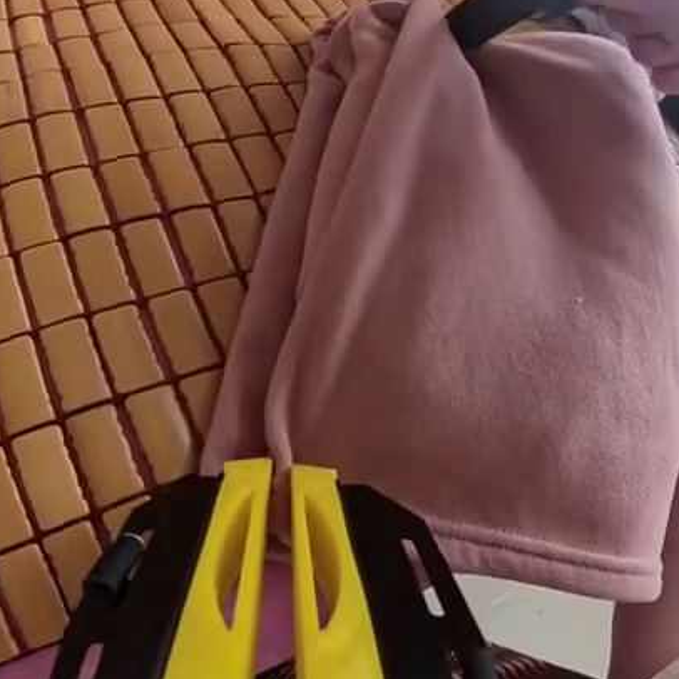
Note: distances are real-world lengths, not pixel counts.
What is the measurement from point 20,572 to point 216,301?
0.533 ft

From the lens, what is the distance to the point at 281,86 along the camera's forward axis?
32.2cm

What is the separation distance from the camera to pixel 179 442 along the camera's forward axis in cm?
20.5

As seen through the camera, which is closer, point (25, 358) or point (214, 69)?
point (25, 358)

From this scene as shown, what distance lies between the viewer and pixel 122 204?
239 millimetres

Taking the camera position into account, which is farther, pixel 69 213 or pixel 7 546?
pixel 69 213

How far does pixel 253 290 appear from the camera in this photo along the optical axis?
240 mm

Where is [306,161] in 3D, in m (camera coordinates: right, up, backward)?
(-0.016, 0.102, -0.265)

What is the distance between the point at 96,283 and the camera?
21.8cm

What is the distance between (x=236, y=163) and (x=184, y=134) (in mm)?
37

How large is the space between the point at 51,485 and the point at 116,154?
18.8cm

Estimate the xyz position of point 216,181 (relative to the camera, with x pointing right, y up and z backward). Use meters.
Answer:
(-0.069, 0.095, -0.269)

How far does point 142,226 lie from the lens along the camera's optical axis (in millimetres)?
239

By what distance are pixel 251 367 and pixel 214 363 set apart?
22mm

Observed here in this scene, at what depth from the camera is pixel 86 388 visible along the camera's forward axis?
197mm

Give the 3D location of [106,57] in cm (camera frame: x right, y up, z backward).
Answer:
(-14.8, 20.3, -27.6)

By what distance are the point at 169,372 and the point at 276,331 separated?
55 mm

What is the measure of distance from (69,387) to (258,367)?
89mm

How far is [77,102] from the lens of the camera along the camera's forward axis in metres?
0.25

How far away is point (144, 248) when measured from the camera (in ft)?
0.77
